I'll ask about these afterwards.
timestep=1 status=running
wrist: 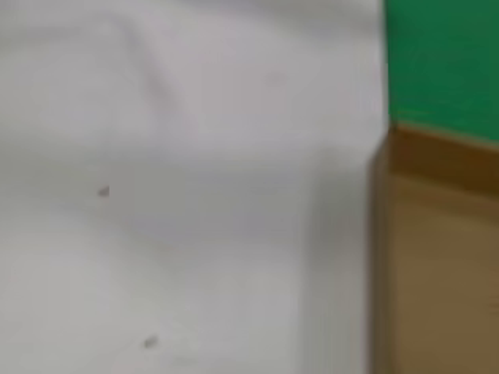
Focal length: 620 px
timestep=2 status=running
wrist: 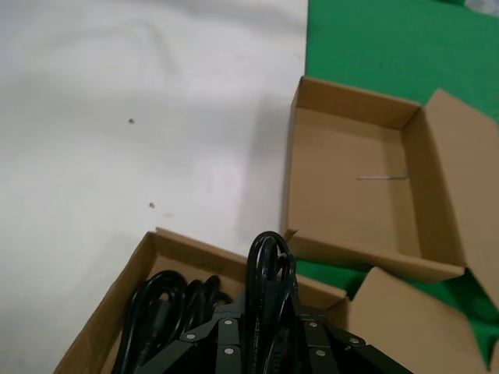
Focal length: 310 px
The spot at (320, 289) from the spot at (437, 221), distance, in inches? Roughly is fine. 7 inches
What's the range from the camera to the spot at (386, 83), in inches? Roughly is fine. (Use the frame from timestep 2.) 21 inches
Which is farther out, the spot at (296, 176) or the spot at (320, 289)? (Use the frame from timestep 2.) the spot at (296, 176)
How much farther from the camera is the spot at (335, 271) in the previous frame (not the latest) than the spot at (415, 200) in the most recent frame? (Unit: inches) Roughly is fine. 3 inches
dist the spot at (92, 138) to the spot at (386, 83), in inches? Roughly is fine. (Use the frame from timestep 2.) 19 inches
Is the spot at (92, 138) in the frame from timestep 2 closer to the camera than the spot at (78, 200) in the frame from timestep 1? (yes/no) yes
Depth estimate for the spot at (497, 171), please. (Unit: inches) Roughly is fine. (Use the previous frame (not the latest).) 21 inches
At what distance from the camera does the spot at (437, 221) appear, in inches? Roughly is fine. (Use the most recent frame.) 14 inches
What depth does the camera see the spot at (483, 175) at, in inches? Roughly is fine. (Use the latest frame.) 16 inches
